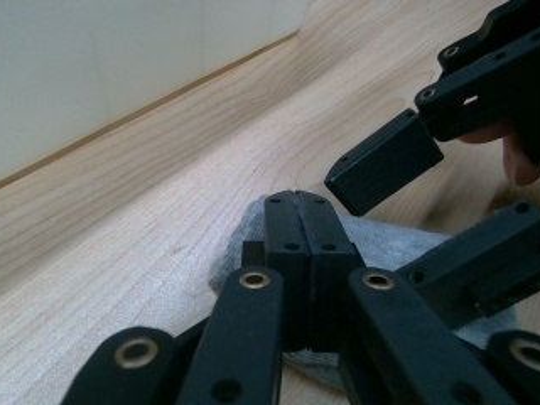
<question>Between the point at (156, 203) and the point at (176, 71), which is nearer the lens?</question>
<answer>point at (156, 203)</answer>
<question>Q: distance between the point at (156, 203) and the point at (176, 71)? I need it in cm. Roughly is fine. Leave out the unit.</question>
<answer>7</answer>
<question>How far away from the viewer does the point at (130, 73) sit? I need it in cm. Roughly is fine. Leave out the unit.</question>
<answer>15</answer>
